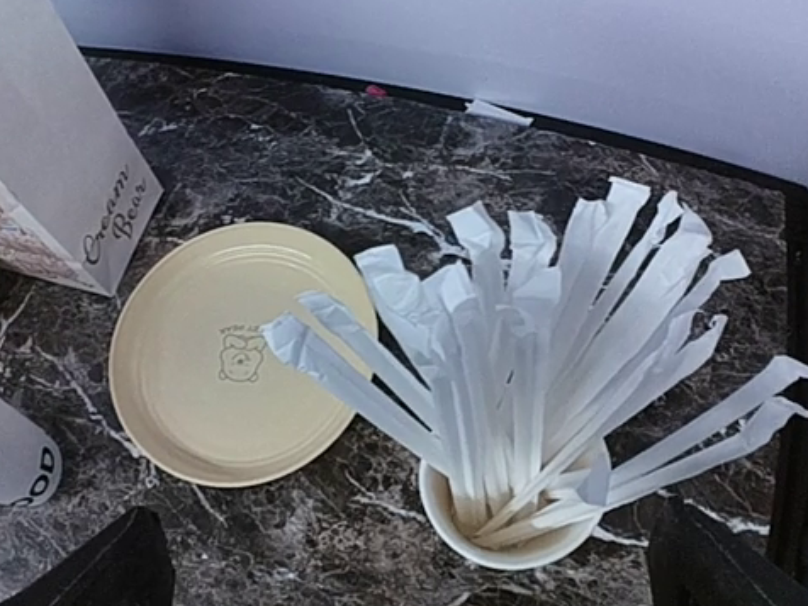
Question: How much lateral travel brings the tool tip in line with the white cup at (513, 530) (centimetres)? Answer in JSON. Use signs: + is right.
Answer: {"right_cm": 4.7}

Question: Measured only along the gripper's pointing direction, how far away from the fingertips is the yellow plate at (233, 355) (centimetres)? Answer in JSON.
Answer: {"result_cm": 26.8}

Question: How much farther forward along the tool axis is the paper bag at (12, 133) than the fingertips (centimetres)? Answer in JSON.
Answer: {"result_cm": 24.5}

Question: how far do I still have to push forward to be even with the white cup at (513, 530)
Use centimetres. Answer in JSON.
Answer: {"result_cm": 10.3}

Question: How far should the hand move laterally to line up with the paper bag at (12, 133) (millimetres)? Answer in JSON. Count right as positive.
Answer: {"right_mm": -254}

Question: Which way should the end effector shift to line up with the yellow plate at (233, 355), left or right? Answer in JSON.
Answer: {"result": "left"}

